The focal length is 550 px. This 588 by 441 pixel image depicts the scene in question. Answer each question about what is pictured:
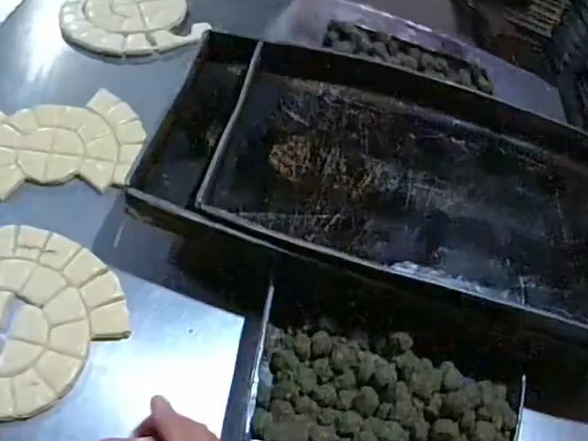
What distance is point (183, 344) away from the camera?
655 millimetres

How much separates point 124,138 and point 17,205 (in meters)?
0.195

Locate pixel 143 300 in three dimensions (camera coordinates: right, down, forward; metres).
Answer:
(-0.190, 0.102, 0.671)

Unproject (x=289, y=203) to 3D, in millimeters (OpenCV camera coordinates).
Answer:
(-6, -22, 714)

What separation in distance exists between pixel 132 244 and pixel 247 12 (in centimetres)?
63.2

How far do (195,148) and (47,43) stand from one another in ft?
1.522

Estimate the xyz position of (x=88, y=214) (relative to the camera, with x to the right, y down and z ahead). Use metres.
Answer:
(-0.285, -0.010, 0.721)

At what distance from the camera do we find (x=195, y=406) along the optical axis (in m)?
0.615

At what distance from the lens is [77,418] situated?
568 millimetres

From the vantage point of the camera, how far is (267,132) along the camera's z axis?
78.8 centimetres

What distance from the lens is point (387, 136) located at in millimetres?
829

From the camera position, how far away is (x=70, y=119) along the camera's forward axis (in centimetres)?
80.9

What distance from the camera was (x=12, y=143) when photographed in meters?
0.749

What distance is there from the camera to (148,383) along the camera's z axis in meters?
0.618

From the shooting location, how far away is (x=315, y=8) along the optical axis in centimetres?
116.1
